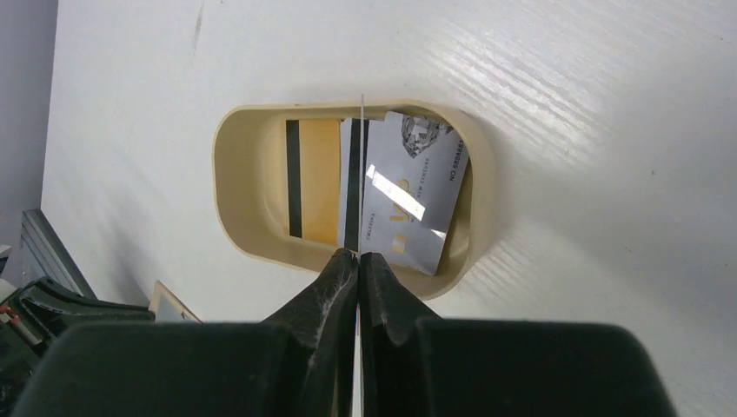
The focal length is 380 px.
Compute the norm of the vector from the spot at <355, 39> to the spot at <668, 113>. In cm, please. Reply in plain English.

Straight-line distance, the spot at <355, 39> to the spot at <668, 113>: 16.8 cm.

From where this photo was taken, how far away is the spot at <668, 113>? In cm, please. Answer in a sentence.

The estimated depth of the spot at <668, 113> from the camera is 15.7 cm.

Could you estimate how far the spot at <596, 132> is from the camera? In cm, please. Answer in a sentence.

The image puts the spot at <596, 132> at a depth of 17.3 cm.

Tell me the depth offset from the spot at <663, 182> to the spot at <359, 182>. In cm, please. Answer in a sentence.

The difference in camera distance, the spot at <359, 182> minus the spot at <663, 182>, is 7.4 cm.

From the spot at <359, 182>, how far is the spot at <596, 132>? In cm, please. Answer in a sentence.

The Euclidean distance from the spot at <359, 182> to the spot at <596, 132> measures 13.0 cm.

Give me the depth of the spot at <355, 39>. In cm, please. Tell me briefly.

The spot at <355, 39> sits 23.4 cm from the camera.

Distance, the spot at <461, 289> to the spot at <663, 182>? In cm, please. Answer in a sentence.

Measured in 3D, the distance from the spot at <461, 289> to the spot at <663, 182> is 11.3 cm.

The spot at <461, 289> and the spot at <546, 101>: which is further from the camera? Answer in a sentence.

Ranking the spot at <461, 289> and the spot at <546, 101> by depth, the farther comes out as the spot at <461, 289>.

